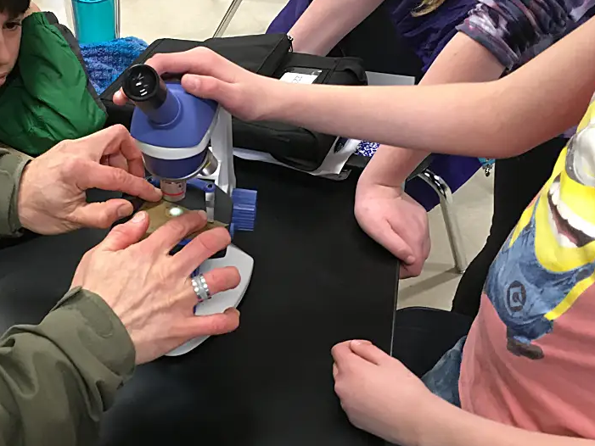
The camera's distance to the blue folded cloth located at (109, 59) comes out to 1.44 meters.
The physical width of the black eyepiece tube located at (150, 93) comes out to 0.03 meters.
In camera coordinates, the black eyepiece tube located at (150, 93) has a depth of 0.80 meters.
